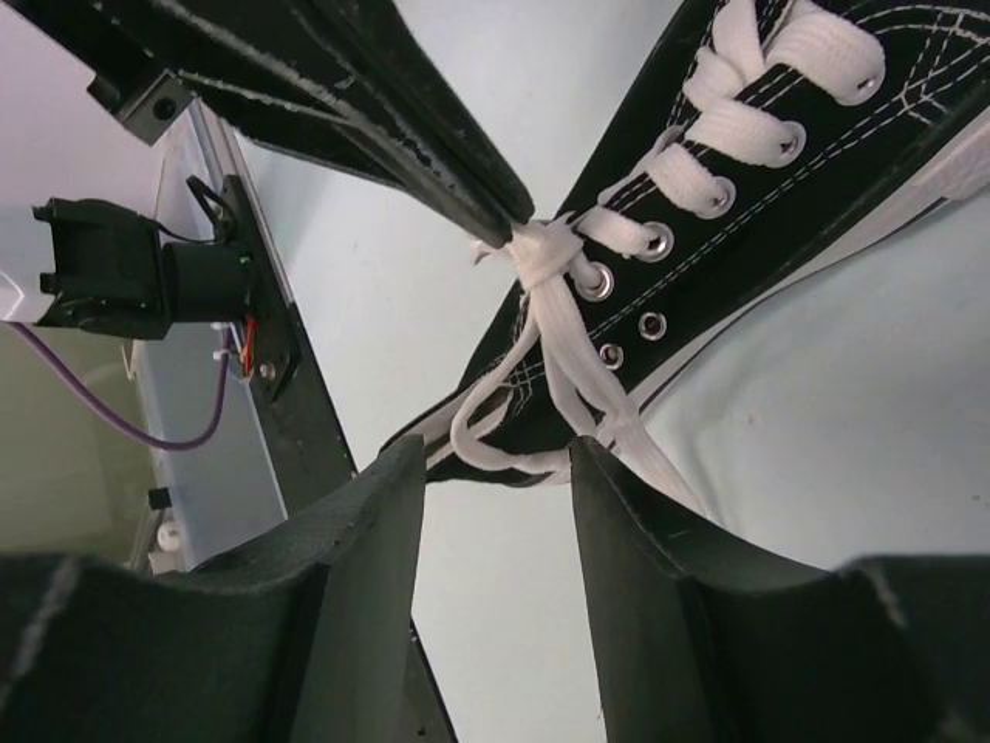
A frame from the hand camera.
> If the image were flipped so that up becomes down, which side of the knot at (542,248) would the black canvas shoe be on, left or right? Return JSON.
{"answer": "right"}
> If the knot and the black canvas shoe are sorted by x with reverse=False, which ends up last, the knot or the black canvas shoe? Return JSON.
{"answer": "the black canvas shoe"}
